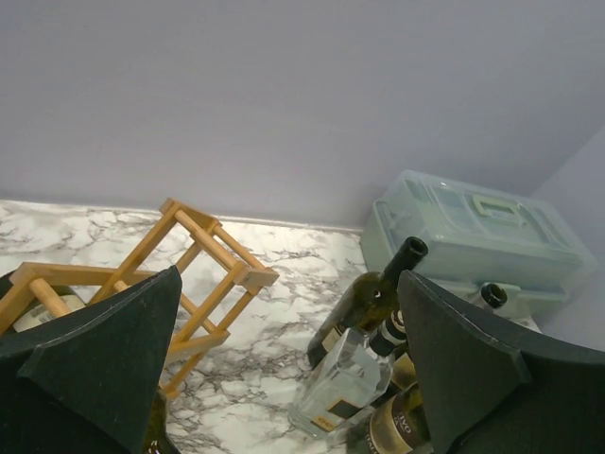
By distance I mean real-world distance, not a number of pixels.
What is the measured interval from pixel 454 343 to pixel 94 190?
2.342 ft

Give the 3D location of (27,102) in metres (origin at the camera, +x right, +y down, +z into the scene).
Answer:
(-0.401, -0.186, 0.529)

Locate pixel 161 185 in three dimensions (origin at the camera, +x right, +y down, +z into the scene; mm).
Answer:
(-269, -85, 687)

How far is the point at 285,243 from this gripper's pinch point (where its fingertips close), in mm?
628

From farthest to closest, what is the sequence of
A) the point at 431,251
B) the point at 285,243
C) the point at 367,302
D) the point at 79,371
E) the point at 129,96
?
the point at 285,243 > the point at 431,251 > the point at 129,96 > the point at 367,302 > the point at 79,371

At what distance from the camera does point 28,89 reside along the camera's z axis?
51.6 centimetres

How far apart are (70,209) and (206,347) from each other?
403mm

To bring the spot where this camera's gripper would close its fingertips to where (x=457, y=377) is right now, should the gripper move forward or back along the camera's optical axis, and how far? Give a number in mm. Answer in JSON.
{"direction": "back", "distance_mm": 56}

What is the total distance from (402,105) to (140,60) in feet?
1.43

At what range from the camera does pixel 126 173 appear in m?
0.65

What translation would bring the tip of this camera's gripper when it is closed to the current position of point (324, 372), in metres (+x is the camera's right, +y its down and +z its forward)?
(0.029, 0.148, 0.291)

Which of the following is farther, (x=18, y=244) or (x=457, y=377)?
(x=18, y=244)

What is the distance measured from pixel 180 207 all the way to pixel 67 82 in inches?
11.21

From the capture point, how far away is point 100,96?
21.45 inches

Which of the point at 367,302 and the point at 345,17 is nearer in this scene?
the point at 367,302

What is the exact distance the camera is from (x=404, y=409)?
42.2 centimetres

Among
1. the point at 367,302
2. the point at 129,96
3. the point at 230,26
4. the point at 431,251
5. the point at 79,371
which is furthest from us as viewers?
the point at 431,251

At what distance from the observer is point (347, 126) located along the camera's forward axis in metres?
0.68

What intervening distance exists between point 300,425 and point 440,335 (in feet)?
1.60

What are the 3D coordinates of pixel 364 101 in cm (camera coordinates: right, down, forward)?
(10.3, -22.7, 64.7)

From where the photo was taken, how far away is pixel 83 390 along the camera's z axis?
0.278 ft

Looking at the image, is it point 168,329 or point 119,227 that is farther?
point 119,227

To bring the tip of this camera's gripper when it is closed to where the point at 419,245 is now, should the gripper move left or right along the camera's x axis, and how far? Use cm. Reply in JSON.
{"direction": "right", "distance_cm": 14.1}

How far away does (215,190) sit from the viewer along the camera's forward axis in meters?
0.72

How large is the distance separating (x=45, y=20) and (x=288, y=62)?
0.32 meters

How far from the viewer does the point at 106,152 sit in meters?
0.61

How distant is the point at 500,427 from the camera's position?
0.07m
